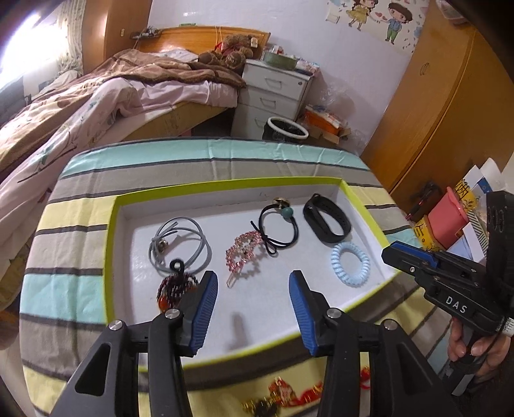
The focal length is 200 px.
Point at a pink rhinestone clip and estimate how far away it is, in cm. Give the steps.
Pixel: (244, 253)
Edges: (229, 247), (247, 262)
Span in pixels = √((247 - 229)² + (262 - 247)²) = 23 px
True span ≈ 2.2 cm
Depth = focal length × true span / span in pixels = 200 × 2.2 / 23 = 19.1 cm
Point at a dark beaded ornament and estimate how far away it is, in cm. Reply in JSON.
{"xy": [175, 285], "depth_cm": 12.9}
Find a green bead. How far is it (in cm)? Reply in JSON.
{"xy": [287, 213], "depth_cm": 21.6}
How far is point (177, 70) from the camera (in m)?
0.766
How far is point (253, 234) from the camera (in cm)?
19.2
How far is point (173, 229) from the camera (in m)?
0.179
